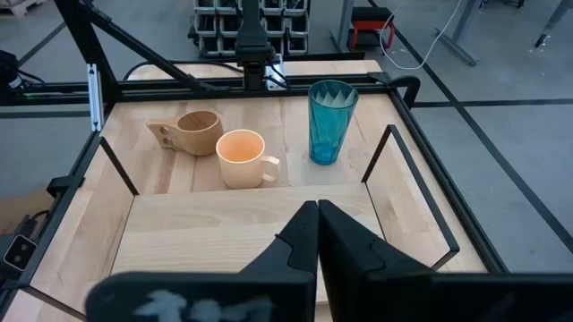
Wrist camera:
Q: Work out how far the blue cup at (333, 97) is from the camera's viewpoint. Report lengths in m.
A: 0.553 meters
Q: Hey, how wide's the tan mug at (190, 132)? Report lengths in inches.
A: 3.1 inches
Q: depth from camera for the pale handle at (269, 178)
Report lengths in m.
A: 0.547 meters
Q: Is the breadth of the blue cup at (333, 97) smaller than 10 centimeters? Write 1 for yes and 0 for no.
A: 1
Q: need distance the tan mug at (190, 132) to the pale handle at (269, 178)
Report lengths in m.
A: 0.179 meters
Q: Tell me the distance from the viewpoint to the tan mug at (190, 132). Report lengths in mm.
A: 561 millimeters
